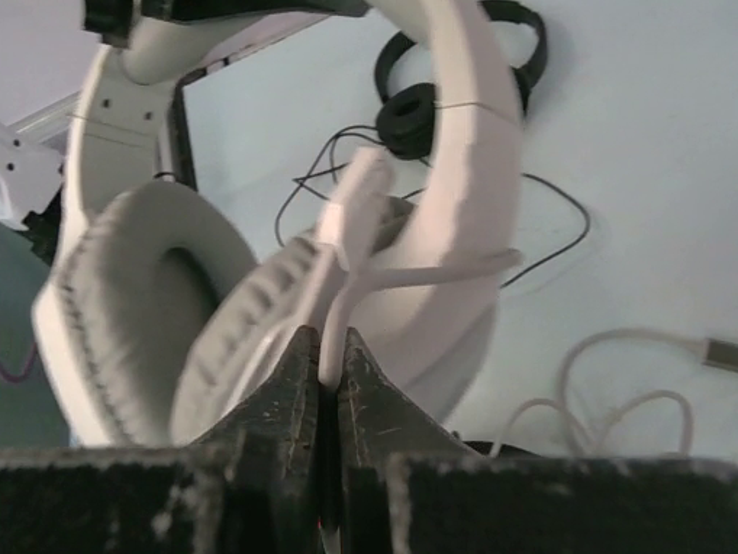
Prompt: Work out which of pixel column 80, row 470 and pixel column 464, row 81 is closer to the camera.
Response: pixel column 80, row 470

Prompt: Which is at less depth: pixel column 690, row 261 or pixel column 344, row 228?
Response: pixel column 344, row 228

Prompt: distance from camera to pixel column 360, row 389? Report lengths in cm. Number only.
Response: 10.1

